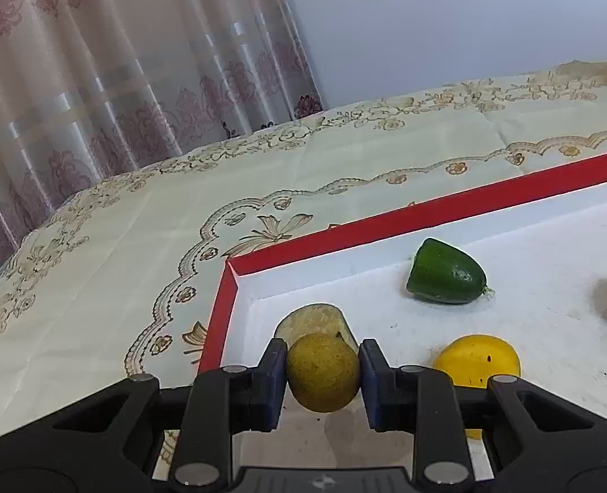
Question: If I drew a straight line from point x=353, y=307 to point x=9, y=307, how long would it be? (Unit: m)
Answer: roughly 0.406 m

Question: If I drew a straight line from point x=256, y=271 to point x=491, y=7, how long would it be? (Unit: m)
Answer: roughly 1.072 m

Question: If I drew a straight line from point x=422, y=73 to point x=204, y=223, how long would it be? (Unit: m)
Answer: roughly 0.965 m

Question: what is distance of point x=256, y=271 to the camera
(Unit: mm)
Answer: Point x=256, y=271 sits about 267 mm away.

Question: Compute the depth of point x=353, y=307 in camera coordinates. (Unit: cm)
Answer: Maybe 24.0 cm.

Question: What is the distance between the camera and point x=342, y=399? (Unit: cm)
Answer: The camera is 12.4 cm from point x=342, y=399.

